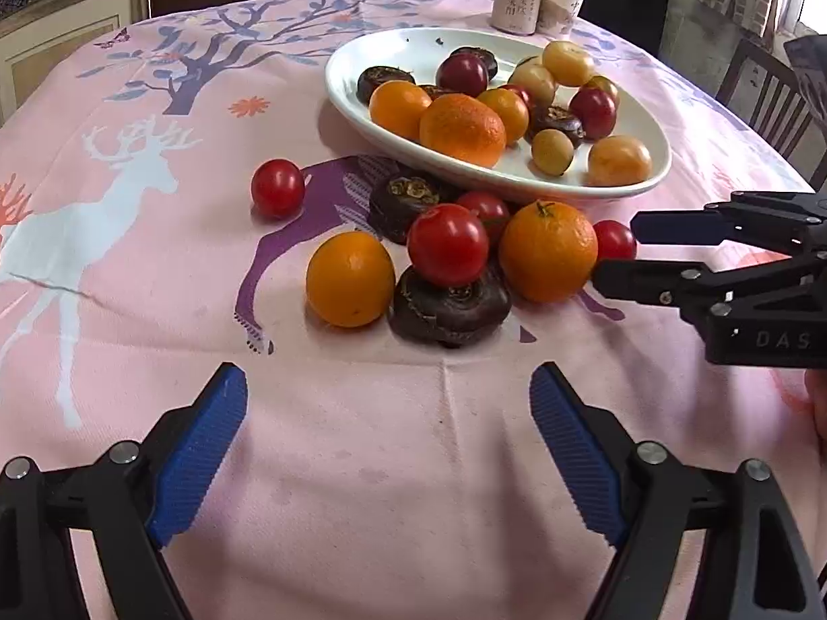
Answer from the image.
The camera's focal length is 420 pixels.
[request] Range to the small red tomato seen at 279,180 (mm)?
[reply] 198
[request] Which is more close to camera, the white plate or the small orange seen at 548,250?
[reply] small orange
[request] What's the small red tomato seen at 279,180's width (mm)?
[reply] 27
